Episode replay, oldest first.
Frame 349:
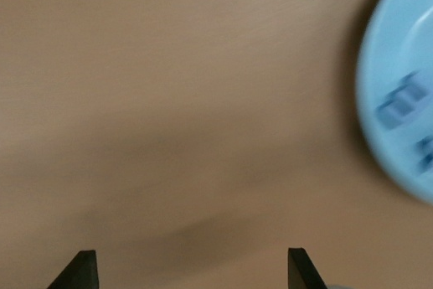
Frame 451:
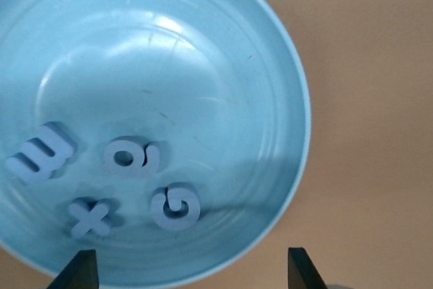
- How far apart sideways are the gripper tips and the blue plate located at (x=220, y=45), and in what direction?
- 0.015 m right.
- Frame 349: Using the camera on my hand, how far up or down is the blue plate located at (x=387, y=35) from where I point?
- 0.123 m up.
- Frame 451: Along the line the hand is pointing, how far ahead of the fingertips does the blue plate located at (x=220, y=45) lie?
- Approx. 0.030 m.
